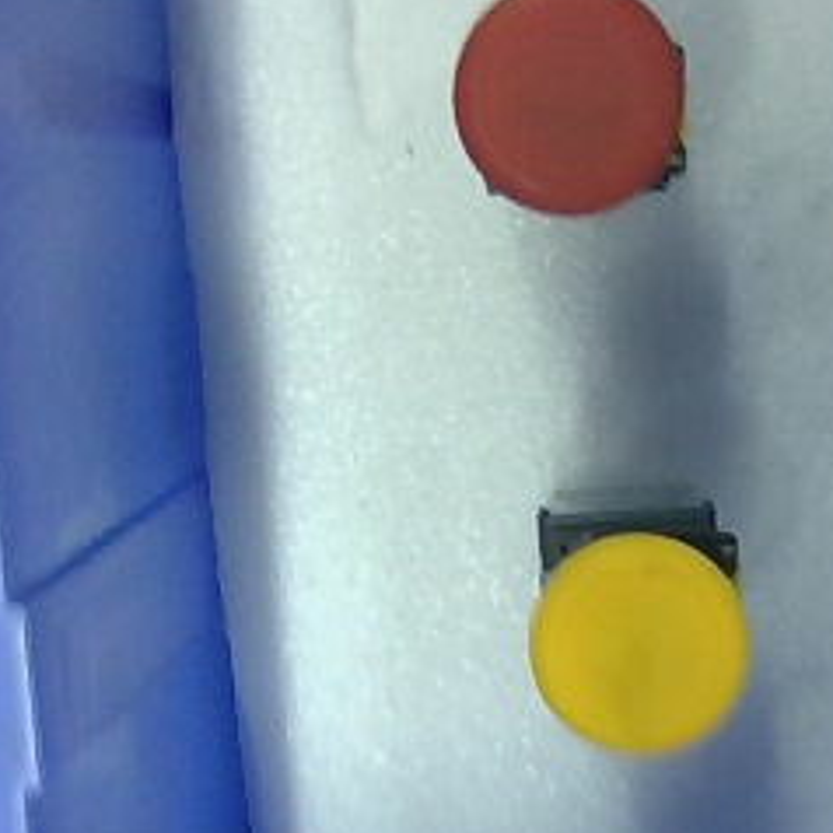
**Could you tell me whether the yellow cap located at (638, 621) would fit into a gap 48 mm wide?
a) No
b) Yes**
b

